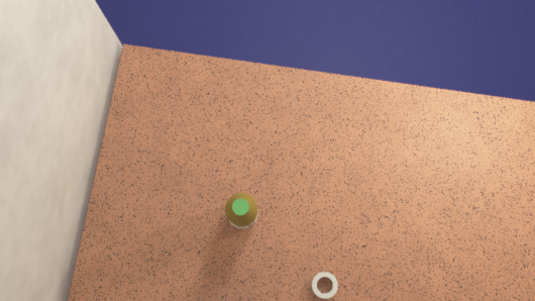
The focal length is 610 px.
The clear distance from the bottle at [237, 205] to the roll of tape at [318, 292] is 0.157 metres.
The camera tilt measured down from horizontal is 79°.
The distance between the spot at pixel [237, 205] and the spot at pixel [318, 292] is 0.251 metres.
